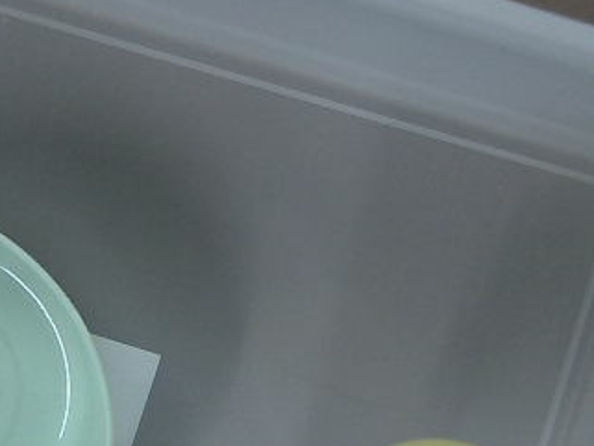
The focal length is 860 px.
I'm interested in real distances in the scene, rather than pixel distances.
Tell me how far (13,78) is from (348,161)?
10.0 cm

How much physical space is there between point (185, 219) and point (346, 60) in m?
0.066

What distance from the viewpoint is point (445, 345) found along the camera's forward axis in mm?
266

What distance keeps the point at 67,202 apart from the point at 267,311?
0.221 feet

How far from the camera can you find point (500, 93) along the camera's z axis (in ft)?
0.821

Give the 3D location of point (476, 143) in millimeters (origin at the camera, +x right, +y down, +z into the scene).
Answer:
(54, -24, 261)

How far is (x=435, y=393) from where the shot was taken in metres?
0.266

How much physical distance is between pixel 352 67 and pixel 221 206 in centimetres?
5.6

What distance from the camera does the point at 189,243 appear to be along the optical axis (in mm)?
254

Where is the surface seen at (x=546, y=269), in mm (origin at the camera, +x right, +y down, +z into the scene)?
(76, 14, 267)

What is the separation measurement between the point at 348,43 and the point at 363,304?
0.077 metres

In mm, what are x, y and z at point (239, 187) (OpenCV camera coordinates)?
(-17, -10, 255)

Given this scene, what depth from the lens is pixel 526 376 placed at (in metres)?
0.269

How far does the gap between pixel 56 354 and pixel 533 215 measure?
0.149m

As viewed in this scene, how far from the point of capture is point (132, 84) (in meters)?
0.249

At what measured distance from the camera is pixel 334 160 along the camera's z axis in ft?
0.843

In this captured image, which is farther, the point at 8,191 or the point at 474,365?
the point at 474,365

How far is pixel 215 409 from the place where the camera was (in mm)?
258

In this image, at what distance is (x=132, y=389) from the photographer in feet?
0.837
